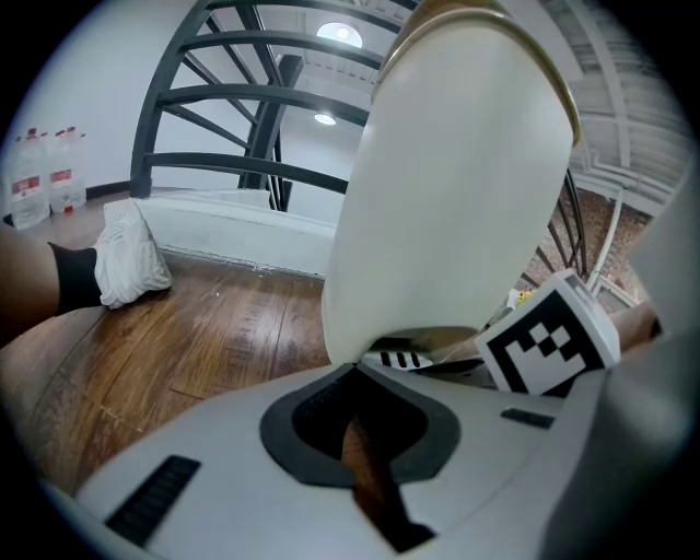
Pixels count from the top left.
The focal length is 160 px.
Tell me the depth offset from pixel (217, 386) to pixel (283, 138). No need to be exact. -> 2.60 metres
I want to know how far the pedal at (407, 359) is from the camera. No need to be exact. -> 0.20 metres
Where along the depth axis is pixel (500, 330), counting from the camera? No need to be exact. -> 0.08 metres
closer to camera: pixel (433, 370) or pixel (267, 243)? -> pixel (433, 370)
